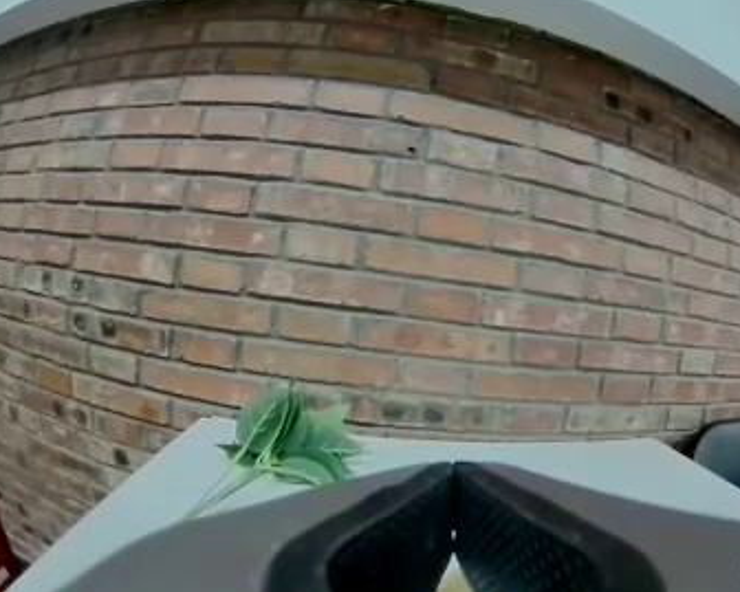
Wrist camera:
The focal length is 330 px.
1. I'm wondering how far the surface at (x=606, y=47) is from the surface at (x=283, y=100). (Unit: mm) Leave out the unit.
521
2. What is the depth value of the surface at (x=382, y=155) (mm)? Leave out the unit.
473
3. I'd like to know the distance between the surface at (x=622, y=203) and the surface at (x=567, y=386). (Unit: mm) Leave out the unit.
327
4. How far from the camera would you say the surface at (x=622, y=203) is (mm)? Leave out the unit.
443
5. Distance from camera to the surface at (x=283, y=100): does it exceed 300 millimeters? (Y/N)
Y
6. What is the distance between the camera and the surface at (x=606, y=47) (mm)? Leave out the unit.
372
7. Does the surface at (x=177, y=293) fall at a range of less than 1000 millimeters from the camera? (Y/N)
Y
